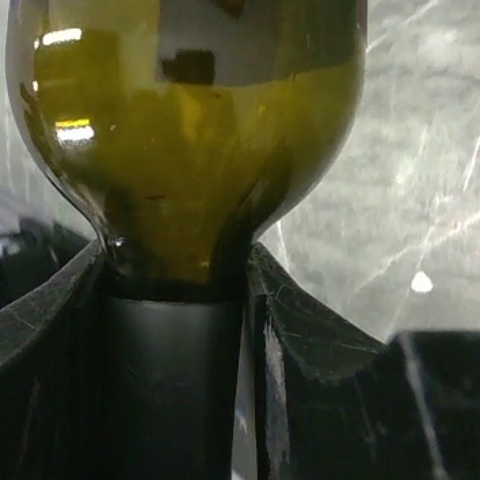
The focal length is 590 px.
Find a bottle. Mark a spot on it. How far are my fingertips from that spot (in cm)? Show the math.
Where the fingertips would meet: at (180, 249), depth ≈ 14.9 cm
Bottle: at (186, 48), depth ≈ 9.4 cm
Ahead = object depth - fingertip depth = 9.4 - 14.9 = -5.5 cm
Right of the fingertips ≈ 0.3 cm
Down from the fingertips ≈ -3.9 cm
Straight-line distance = sqrt(ahead^2 + right^2 + down^2) = sqrt((-5.5)^2 + 0.3^2 + (-3.9)^2) = 6.7 cm
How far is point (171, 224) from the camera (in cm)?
10.6
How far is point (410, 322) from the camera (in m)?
0.264
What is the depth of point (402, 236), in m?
0.258
